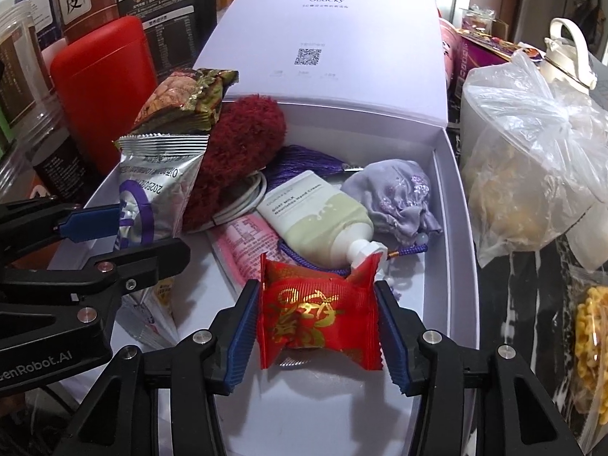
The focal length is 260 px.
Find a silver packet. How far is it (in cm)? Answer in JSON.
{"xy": [160, 185], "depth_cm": 10.3}
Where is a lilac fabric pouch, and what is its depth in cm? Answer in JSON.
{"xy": [394, 193], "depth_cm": 14.7}
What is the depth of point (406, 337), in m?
0.076
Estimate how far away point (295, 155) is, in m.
0.206
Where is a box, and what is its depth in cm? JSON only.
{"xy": [455, 197], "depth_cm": 13.3}
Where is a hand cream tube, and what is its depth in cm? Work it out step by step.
Pixel: (317, 218)
Edge pixels: (302, 256), (348, 195)
Span in the image = √((348 − 302)² + (256 − 195)²) = 76 px
Real span ≈ 4.6 cm
Distance from the camera = focal length × real span / span in the image = 260 × 4.6 / 76 = 15.7 cm
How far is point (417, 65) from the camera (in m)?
0.172
